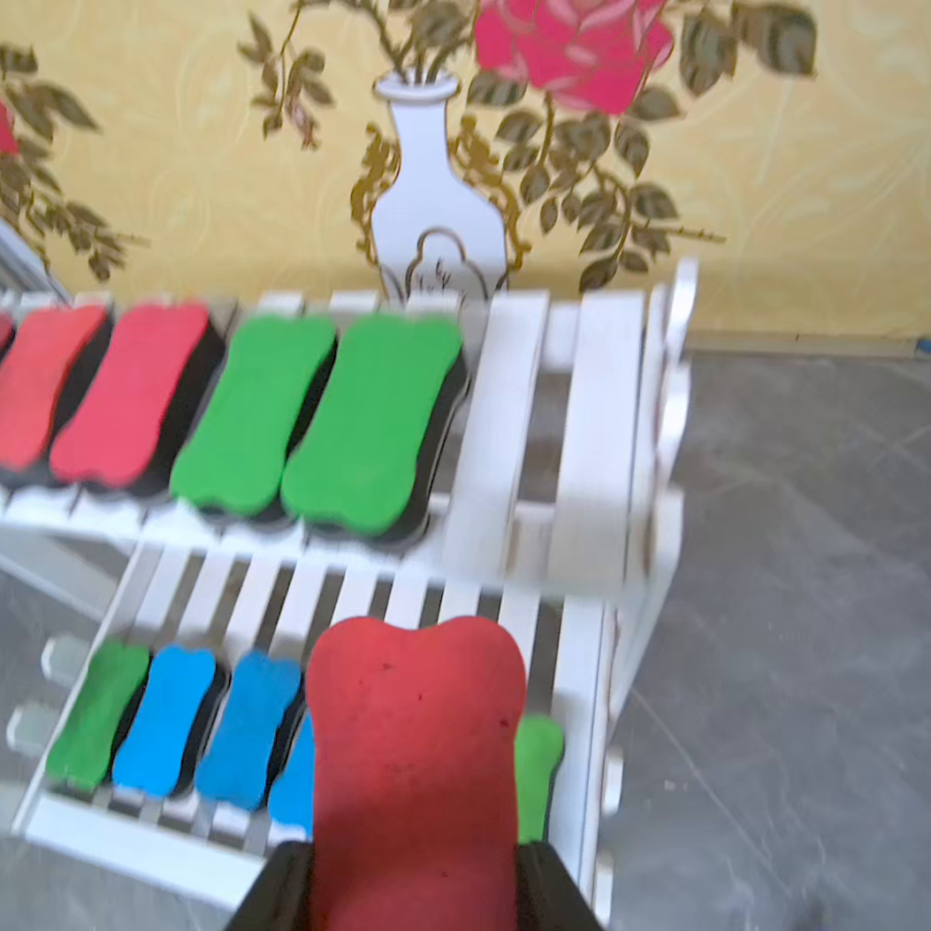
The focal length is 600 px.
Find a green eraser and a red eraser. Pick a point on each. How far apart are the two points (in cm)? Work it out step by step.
Green eraser: at (81, 753), depth ≈ 30.9 cm
Red eraser: at (417, 698), depth ≈ 9.9 cm
Gap in the image plane ≈ 18.7 cm
Depth gap = 30.9 - 9.9 = 21.0 cm
Straight-line distance = √(gap in the image plane² + depth gap²) = √(18.7² + 21.0²) = 28.1 cm
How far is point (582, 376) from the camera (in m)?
0.19
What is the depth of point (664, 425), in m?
0.17
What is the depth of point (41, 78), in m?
0.51
